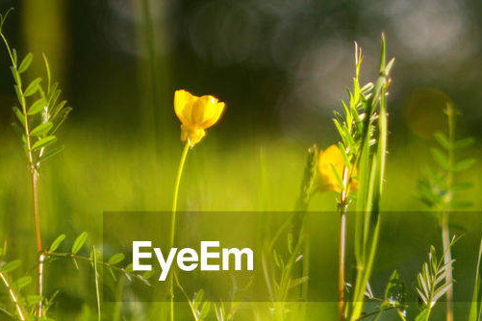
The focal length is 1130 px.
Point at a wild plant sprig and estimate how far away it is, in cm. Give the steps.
Position in the image: (36, 132)
Endpoints: (9, 13), (42, 314)
Size in the image = sqrt((42 - 9)^2 + (314 - 13)^2) = 303 px
Physical size: about 12.9 cm
Distance from the camera = focal length * physical size / size in the image = 1130 * 12.9 / 303 = 48.1 cm
